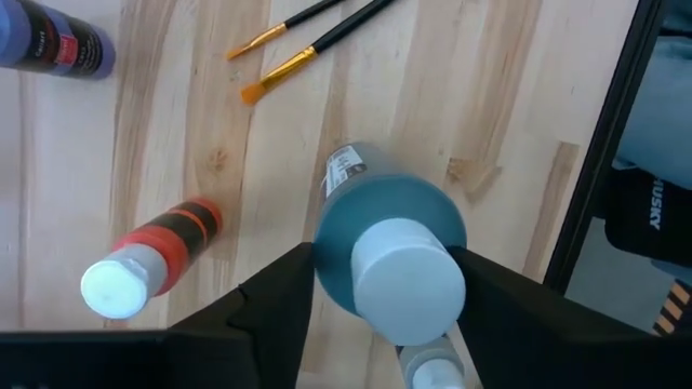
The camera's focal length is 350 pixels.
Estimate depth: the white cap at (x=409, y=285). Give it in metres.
0.082 m
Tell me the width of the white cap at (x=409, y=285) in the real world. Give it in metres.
0.032 m
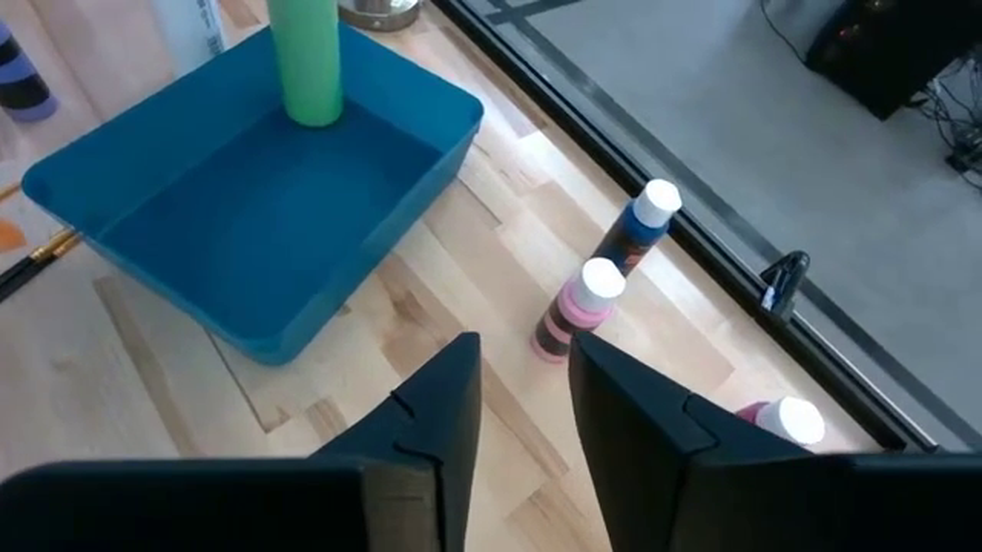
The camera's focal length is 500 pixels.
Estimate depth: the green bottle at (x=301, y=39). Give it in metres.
0.365 m
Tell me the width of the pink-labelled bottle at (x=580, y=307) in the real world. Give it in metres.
0.031 m
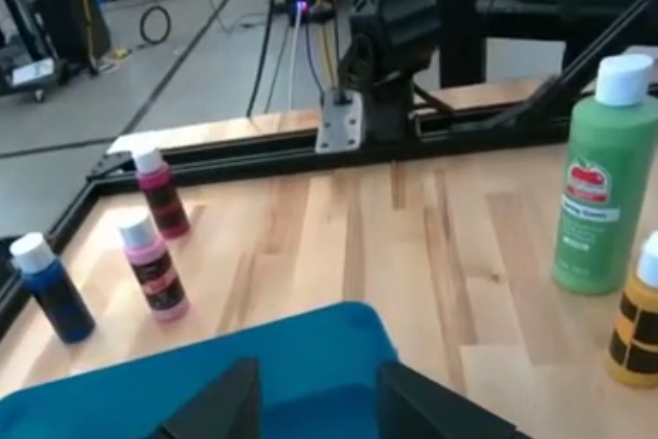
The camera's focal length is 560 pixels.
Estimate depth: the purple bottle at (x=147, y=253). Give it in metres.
0.444 m
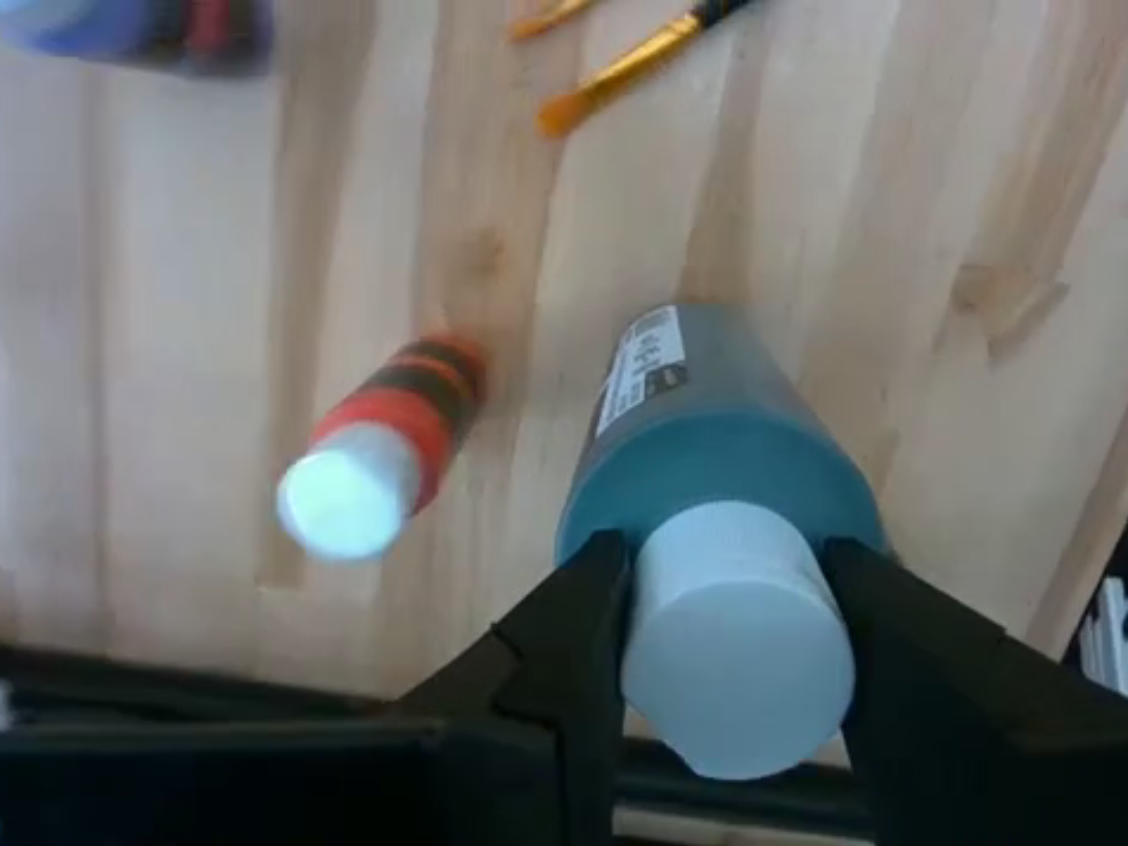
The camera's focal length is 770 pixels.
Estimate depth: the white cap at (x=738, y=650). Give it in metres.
0.084 m
